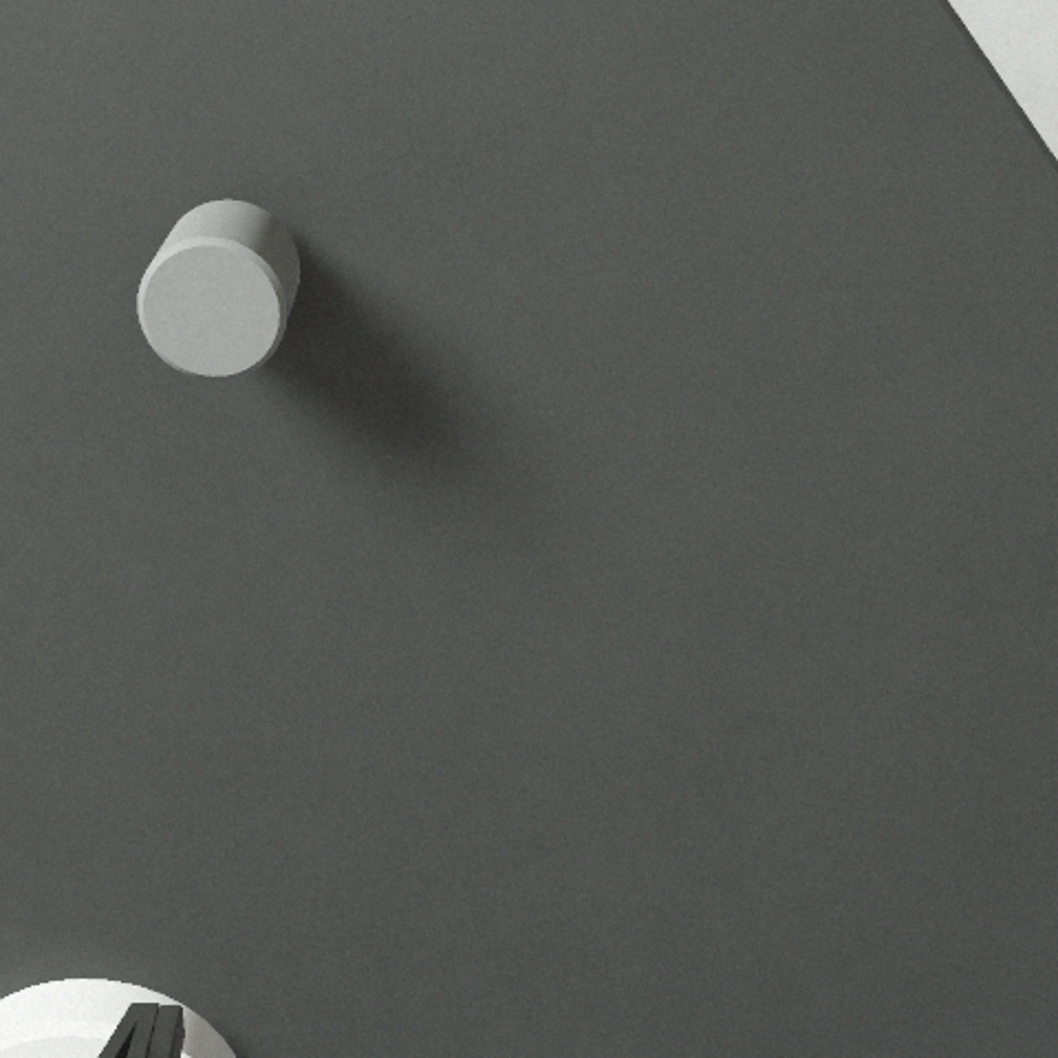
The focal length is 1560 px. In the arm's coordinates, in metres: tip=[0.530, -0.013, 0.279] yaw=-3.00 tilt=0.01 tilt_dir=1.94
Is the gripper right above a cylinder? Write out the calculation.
Cylinder: at (219, 292)
Spot straight below the gripper: (558, 324)
Gap right in the image ≈ -0.075 m
Gap up in the image ≈ 0.020 m
Image right, in the arm's axes = (cos(yaw), sin(yaw)) = (cos(-3.00), sin(-3.00)) = (-0.990, -0.141)
Image up, in the arm's axes = (-sin(yaw), cos(yaw)) = (0.141, -0.990)
Move = gap right × image right + gap up × image up = -0.075 × (-0.990, -0.141) + 0.020 × (0.141, -0.990) = (0.077, -0.009) m
Goal = tip + move = (0.530, -0.013) + (0.077, -0.009) = (0.607, -0.022) m
Distance to move = √(0.077² + (-0.009)²) = 0.078 m
Lined up (within 0.02 m)? 0.078 ≥ 0.02, so no
